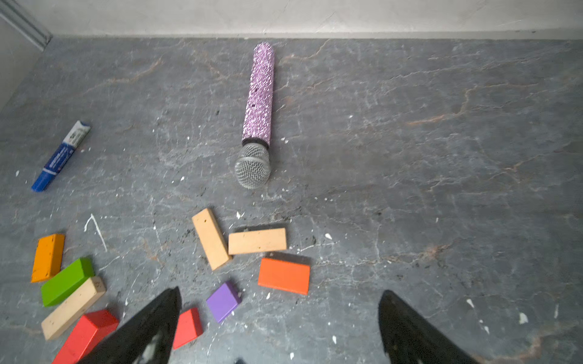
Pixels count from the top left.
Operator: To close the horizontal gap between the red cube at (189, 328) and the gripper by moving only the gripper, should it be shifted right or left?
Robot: Left.
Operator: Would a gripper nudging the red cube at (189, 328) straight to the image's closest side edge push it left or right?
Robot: Left.
